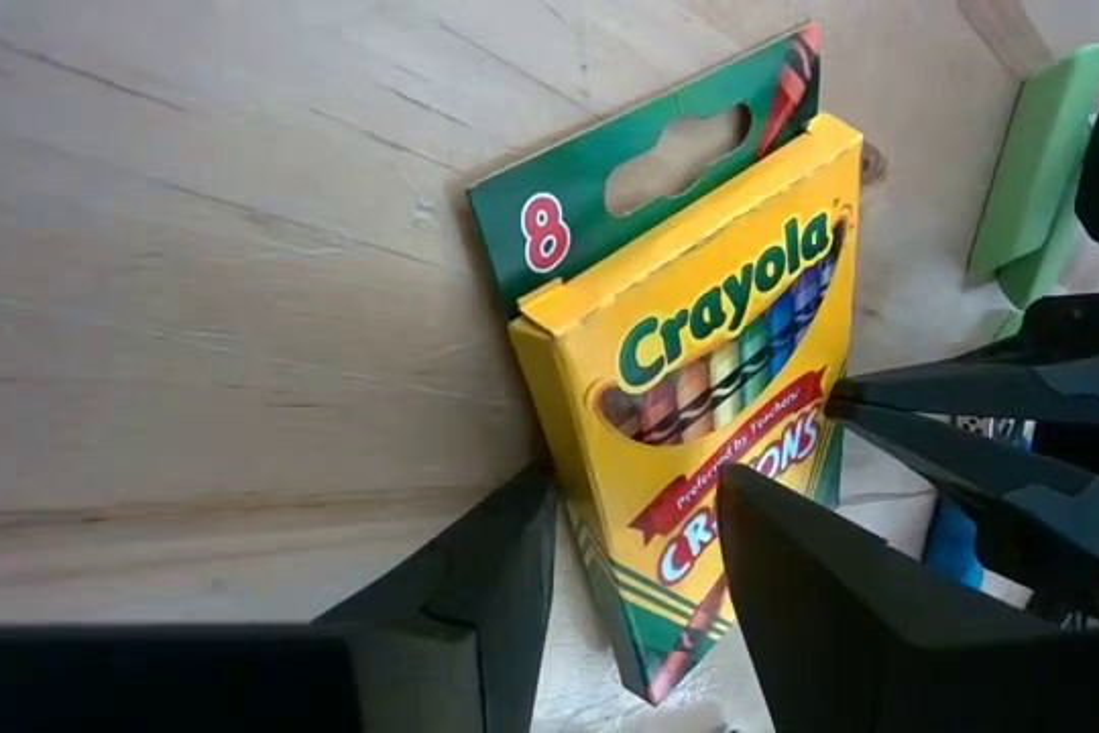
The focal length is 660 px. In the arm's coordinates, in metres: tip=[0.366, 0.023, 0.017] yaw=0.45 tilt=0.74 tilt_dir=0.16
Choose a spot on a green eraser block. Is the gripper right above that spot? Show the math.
Green eraser block: pixel (1047, 135)
Where the gripper would land: (636, 487)
Error right in the picture ~ 0.136 m
Error up in the picture ~ 0.040 m
Picture right, in the arm's axes = (cos(yaw), sin(yaw)) = (cos(0.45), sin(0.45)) = (0.900, 0.435)
Picture up, in the arm's axes = (-sin(yaw), cos(yaw)) = (-0.435, 0.900)
Move = error right * picture right + error up * picture up = 0.136 * (0.900, 0.435) + 0.040 * (-0.435, 0.900) = (0.105, 0.095) m
New position = tip + move = (0.366, 0.023) + (0.105, 0.095) = (0.471, 0.118) m
Length of the move = sqrt(0.105**2 + 0.095**2) = 0.142 m
Lined up (within 0.02 m)? 0.142 >= 0.02, so no
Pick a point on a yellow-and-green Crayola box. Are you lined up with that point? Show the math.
Yellow-and-green Crayola box: pixel (680, 347)
Where the gripper would land: (636, 487)
Error right in the picture ~ 0.006 m
Error up in the picture ~ 0.025 m
Picture right, in the arm's axes = (cos(yaw), sin(yaw)) = (cos(0.45), sin(0.45)) = (0.900, 0.435)
Picture up, in the arm's axes = (-sin(yaw), cos(yaw)) = (-0.435, 0.900)
Move = error right * picture right + error up * picture up = 0.006 * (0.900, 0.435) + 0.025 * (-0.435, 0.900) = (-0.005, 0.025) m
New position = tip + move = (0.366, 0.023) + (-0.005, 0.025) = (0.361, 0.048) m
Length of the move = sqrt((-0.005)**2 + 0.025**2) = 0.025 m
Lined up (within 0.02 m)? 0.025 >= 0.02, so no
